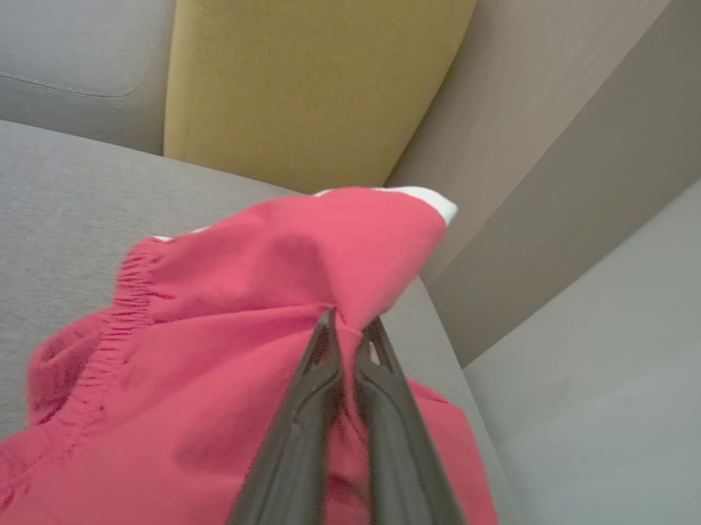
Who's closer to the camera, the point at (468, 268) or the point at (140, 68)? The point at (468, 268).
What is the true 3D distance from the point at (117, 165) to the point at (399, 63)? 30.4 centimetres.
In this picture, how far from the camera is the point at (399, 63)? 41.0 centimetres.
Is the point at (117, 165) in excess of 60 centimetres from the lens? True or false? False.
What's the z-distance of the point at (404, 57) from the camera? 40.8 centimetres.
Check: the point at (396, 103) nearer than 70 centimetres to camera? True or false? True.
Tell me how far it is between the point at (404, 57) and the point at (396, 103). 4.8 centimetres.
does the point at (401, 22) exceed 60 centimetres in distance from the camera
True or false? False.
